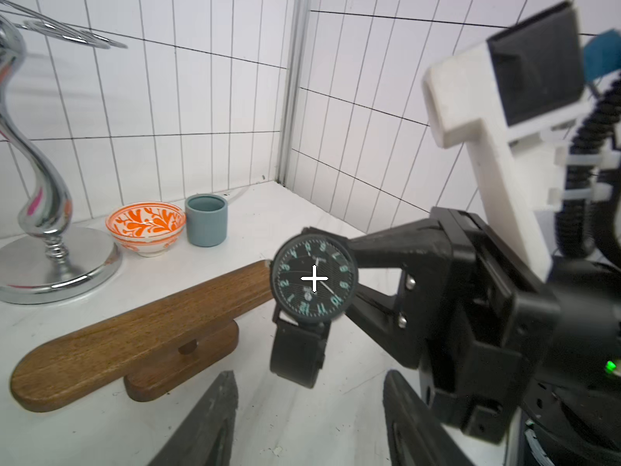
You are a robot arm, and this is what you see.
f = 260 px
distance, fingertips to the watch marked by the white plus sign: 1.5 inches
